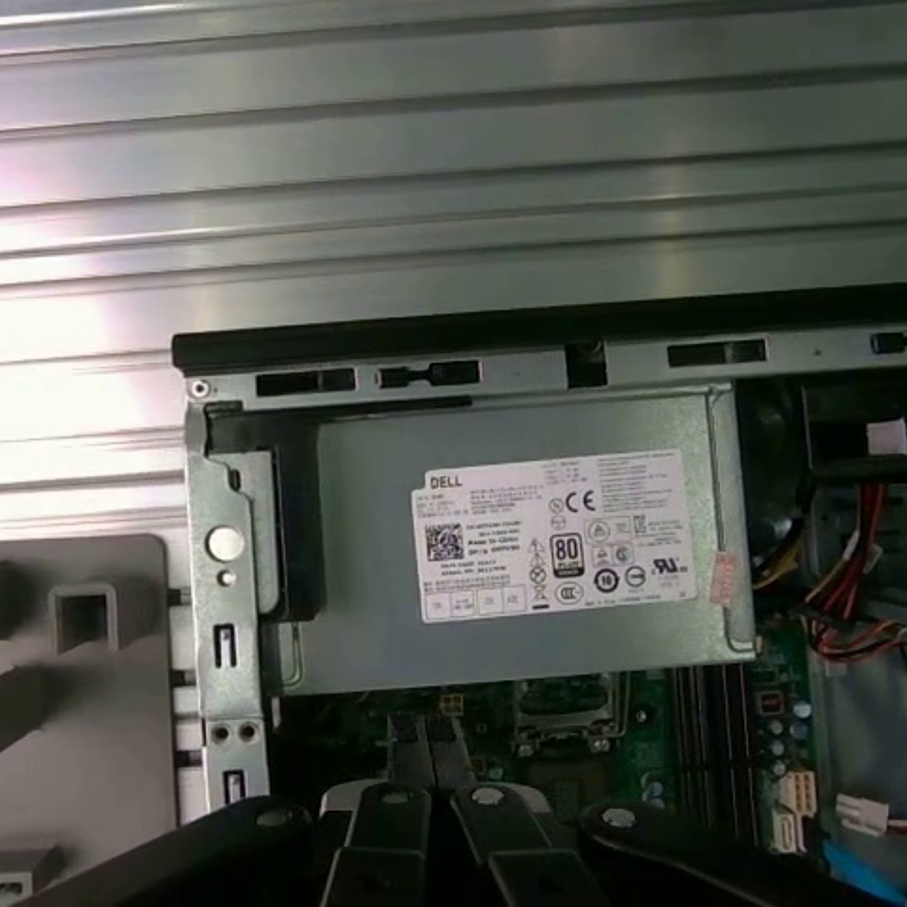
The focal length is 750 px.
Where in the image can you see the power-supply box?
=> (x=526, y=550)
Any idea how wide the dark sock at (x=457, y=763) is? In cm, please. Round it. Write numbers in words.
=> No dark sock visible
